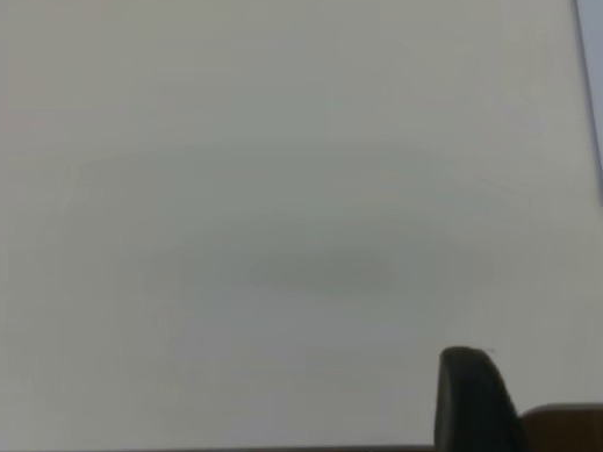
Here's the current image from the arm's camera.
Relative to the camera, pixel (275, 246) sits at a depth of 52.8 centimeters.
Relative to the camera, pixel (489, 65) sits at a depth of 58.3 centimeters.
Relative to the camera, pixel (120, 201) sits at a depth of 55.4 centimeters.
Relative to the camera, pixel (74, 143) sits at a depth of 58.0 centimeters.
Relative to the camera, pixel (601, 188) sits at a depth of 52.8 centimeters.
